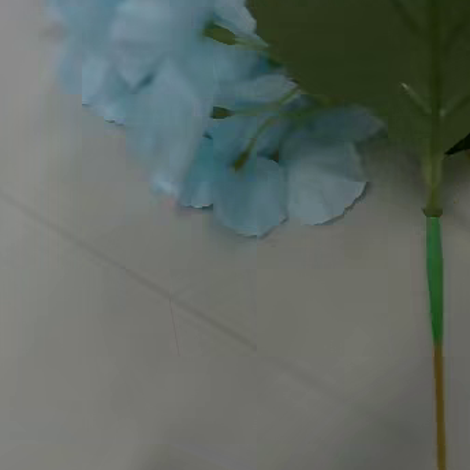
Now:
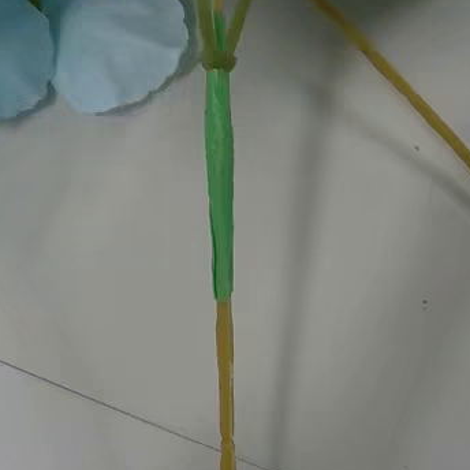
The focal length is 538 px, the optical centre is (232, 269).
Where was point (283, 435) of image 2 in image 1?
[451, 441]
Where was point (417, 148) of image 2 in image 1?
out of view
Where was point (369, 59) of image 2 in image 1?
out of view
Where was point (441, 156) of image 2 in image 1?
out of view
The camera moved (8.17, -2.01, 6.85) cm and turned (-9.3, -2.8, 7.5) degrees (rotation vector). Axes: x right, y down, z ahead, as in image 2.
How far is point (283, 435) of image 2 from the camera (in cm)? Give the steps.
In image 1: (451, 441)
Lens distortion: small
Without the rotation = (451, 441) rotated by (9.3, 2.8, -7.5) degrees = (489, 321)
Shift in x = 489 − 283 = 206 px
Pixels from centre = 489 − 232 = 257 px
Depth = (focal length × move right − pixels from centre × move ahead) / shift = (538 × 8.17 − 257 × 6.85) / 206 = (4395.46 − 1760.45) / 206 = 2635.01 / 206 = 12.8 cm
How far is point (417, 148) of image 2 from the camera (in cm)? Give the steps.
In image 1: out of view, so can't triangulate
Depth ≈ 14.1 cm
